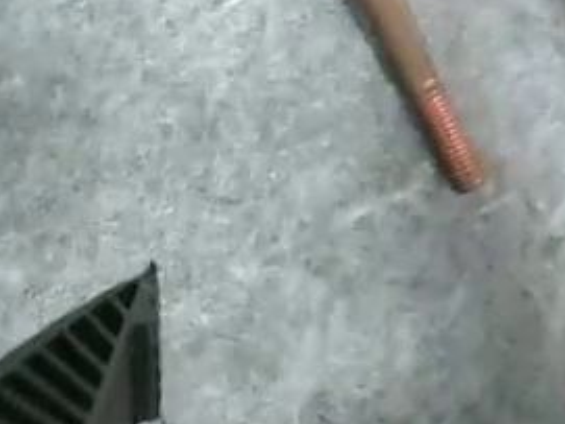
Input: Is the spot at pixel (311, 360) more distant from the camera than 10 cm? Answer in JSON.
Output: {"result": true}
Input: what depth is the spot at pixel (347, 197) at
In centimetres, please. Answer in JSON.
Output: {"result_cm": 23.3}
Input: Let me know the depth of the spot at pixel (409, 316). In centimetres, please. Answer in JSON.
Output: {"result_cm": 23.0}
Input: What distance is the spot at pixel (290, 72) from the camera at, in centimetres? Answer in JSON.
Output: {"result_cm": 23.6}
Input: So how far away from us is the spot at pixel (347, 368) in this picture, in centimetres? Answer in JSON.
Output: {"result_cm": 22.1}
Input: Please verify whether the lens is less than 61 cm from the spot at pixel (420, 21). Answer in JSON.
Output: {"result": true}
